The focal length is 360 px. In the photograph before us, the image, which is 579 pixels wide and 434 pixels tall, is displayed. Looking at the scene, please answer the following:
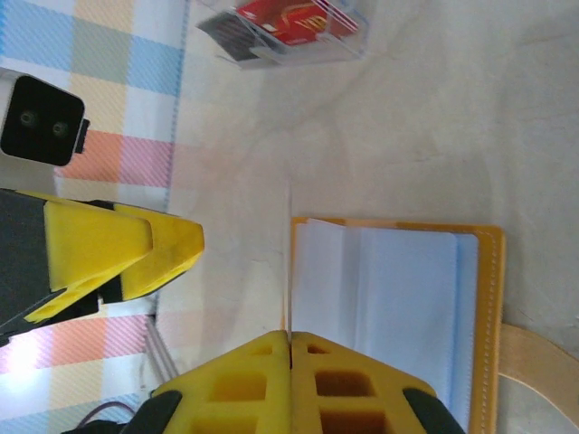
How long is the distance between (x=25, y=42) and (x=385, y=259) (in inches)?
25.41

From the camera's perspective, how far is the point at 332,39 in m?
0.255

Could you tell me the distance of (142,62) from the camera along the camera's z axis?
0.635m

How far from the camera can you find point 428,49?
18.7 centimetres

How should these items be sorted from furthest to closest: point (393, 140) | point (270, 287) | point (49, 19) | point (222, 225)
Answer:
point (49, 19), point (222, 225), point (270, 287), point (393, 140)

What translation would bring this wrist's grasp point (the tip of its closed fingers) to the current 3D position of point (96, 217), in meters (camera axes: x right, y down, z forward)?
(-0.077, -0.035, 0.048)

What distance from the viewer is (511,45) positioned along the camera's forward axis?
0.151 metres

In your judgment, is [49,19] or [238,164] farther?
[49,19]

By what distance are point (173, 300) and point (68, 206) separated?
0.464m

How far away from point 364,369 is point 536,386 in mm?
110

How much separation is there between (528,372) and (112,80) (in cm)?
69.1

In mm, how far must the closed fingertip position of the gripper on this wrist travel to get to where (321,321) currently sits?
152

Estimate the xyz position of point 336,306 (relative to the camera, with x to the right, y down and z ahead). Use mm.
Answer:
(32, 57, 227)

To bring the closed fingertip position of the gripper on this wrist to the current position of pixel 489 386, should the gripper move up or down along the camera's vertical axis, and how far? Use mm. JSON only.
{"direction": "down", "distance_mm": 35}

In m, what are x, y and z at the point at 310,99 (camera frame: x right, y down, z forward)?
(0.020, -0.092, 0.275)

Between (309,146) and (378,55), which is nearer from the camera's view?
(378,55)

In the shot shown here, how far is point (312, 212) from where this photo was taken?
26.7 centimetres

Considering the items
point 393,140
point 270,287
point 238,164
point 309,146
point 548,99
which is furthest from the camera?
point 238,164

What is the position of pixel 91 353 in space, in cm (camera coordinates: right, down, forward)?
(-37.2, 26.0, 67.8)

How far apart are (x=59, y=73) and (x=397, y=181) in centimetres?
61.0

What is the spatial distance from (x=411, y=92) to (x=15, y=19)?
0.629 m

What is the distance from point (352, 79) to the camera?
23.7cm

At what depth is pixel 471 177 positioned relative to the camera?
164 mm

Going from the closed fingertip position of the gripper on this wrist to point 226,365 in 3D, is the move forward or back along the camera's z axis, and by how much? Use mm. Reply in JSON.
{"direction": "back", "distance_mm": 21}

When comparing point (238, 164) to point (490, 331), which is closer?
point (490, 331)

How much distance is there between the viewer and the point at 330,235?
24.0 centimetres

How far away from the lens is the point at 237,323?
1.200 feet
